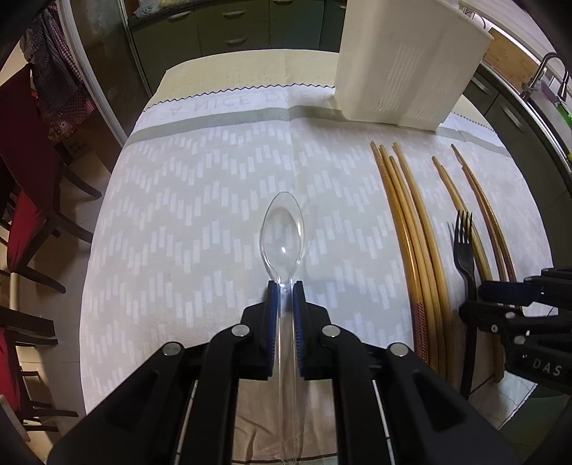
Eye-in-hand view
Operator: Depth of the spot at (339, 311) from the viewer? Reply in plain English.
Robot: Close to 12.6 centimeters.
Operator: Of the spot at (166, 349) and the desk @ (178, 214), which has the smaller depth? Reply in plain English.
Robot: The spot at (166, 349) sits closer.
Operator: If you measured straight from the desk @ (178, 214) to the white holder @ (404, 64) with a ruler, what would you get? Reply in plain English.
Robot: About 22.5 centimeters apart.
